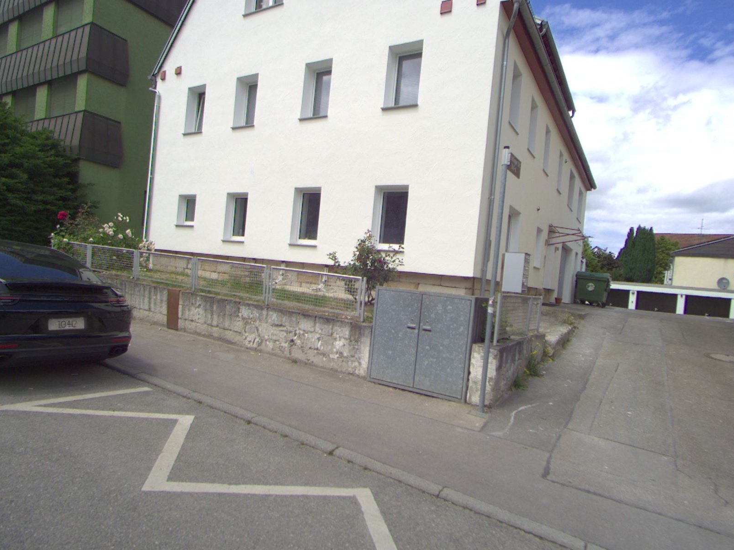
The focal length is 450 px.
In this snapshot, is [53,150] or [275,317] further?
[53,150]

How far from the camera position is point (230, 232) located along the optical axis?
1165cm

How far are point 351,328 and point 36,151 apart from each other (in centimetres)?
1262

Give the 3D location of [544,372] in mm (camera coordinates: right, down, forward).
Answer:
(2686, 1427, 6864)

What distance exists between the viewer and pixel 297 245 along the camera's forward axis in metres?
10.3

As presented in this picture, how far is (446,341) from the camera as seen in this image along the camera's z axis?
18.3 feet

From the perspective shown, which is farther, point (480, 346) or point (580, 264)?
point (580, 264)

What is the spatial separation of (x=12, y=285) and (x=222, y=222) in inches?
288

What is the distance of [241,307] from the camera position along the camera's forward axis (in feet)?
24.3

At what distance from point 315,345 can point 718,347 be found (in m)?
8.60

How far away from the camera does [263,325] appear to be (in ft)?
23.5

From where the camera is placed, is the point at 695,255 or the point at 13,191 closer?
the point at 13,191

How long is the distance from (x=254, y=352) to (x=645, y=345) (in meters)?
7.91

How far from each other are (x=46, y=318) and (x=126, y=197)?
14.1 metres

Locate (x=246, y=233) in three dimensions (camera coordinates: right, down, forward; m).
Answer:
(-2.94, -0.95, 10.96)

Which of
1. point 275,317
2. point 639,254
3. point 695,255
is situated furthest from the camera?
point 639,254

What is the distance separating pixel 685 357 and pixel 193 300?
911 cm

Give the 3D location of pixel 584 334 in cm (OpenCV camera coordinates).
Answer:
(478, 127, 1002)

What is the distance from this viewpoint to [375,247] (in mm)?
8437

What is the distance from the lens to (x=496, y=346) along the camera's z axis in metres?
5.37

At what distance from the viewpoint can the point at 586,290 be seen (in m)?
19.5

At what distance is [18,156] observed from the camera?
13428 mm

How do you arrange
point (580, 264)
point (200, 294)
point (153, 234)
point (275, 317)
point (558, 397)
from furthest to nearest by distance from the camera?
point (580, 264) → point (153, 234) → point (200, 294) → point (275, 317) → point (558, 397)
